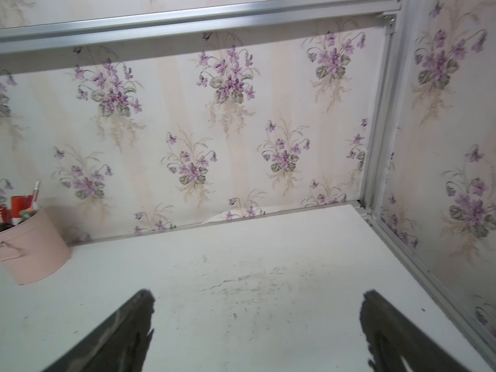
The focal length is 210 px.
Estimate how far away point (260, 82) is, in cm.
45.6
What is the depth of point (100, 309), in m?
0.357
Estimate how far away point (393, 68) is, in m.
0.445
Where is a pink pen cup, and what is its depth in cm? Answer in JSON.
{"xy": [31, 249], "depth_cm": 40.2}
